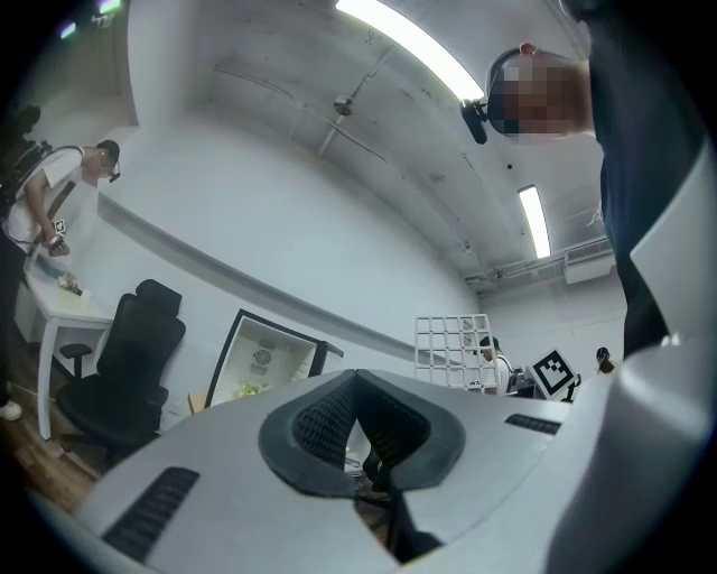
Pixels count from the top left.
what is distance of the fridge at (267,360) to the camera 77 centimeters
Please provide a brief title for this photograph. Gripper's View of a White-Walled Workspace
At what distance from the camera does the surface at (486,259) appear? 244 centimeters
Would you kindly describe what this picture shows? A wide-angle view past a grey gripper with dark textured pads shows a white-walled room containing several people, a black office chair, a white table, and an open box-like appliance.
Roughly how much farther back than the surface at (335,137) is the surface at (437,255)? 94 centimeters
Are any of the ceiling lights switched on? Yes, the ceiling lights are switched on.
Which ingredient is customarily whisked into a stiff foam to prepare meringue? Egg whites
